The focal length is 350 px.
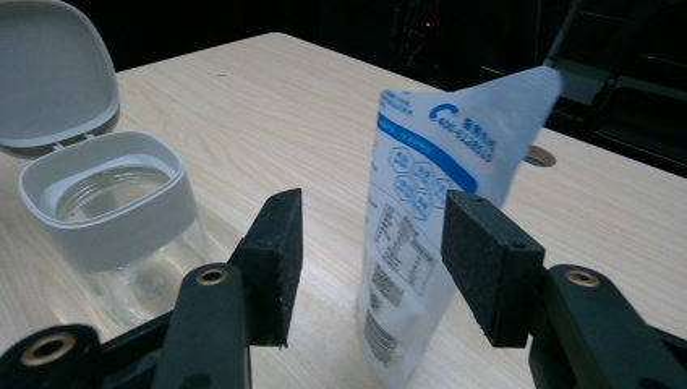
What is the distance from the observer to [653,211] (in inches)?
14.56

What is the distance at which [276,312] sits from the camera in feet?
0.240

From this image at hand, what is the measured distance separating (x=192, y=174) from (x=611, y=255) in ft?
1.334

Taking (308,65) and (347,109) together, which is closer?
(347,109)

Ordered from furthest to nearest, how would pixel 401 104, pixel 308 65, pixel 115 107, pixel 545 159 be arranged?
1. pixel 308 65
2. pixel 545 159
3. pixel 115 107
4. pixel 401 104

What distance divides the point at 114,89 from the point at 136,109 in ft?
0.833

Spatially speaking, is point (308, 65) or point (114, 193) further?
point (308, 65)

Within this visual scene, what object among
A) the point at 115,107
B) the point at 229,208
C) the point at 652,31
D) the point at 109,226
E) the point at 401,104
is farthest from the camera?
the point at 652,31

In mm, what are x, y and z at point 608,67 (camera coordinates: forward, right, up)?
(1408, 1071, 512)

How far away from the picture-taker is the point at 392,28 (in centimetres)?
158.2

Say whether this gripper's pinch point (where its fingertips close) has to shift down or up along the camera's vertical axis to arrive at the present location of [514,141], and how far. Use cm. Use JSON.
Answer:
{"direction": "up", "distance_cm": 2.3}

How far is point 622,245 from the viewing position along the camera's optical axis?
12.89 inches

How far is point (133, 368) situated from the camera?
0.060 metres

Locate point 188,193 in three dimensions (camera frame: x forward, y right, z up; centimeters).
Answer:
(20.8, -9.1, 0.0)

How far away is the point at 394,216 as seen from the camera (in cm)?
16.8

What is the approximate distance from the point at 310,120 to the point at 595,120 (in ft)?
3.143

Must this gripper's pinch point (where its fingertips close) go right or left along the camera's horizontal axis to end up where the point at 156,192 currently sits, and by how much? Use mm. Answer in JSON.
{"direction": "left", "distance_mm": 107}

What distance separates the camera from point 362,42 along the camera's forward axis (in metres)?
1.613

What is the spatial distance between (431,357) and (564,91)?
159.2 centimetres

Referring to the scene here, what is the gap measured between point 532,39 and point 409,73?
1.990 ft

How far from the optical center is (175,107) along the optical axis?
1.492ft

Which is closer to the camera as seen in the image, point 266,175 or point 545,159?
point 266,175

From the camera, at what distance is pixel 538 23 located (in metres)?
1.550

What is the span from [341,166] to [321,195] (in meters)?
0.053

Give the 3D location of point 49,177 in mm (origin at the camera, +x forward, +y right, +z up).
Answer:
(202, -170, 10)

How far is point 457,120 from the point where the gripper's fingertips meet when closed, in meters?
0.052

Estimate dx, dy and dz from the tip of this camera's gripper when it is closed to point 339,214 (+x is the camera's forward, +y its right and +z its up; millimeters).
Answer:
(217, -12, -13)
